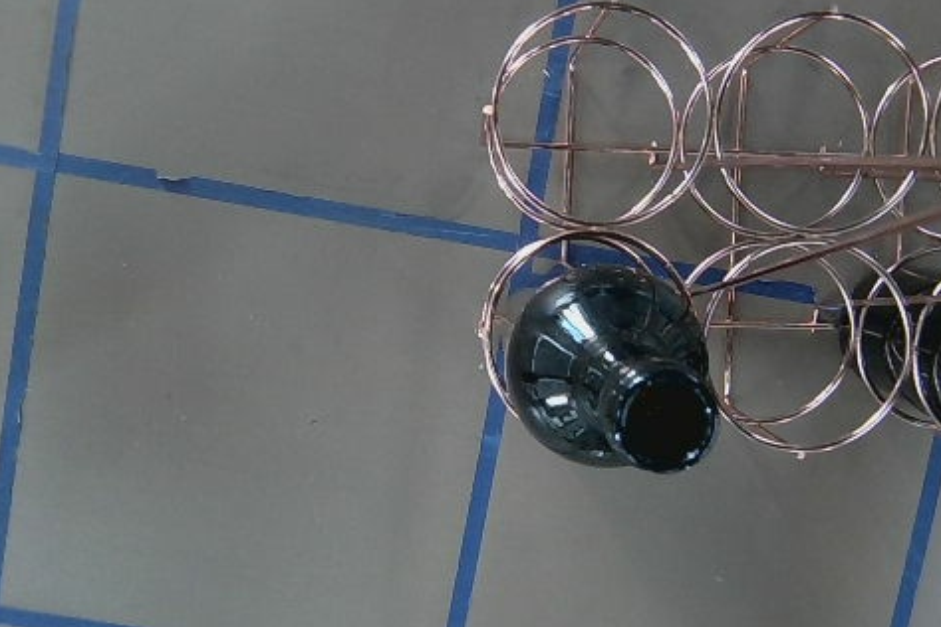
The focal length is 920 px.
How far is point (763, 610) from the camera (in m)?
0.493
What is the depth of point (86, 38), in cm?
45.2
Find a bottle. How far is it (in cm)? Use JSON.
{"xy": [638, 413], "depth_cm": 22.3}
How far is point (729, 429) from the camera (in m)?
0.482
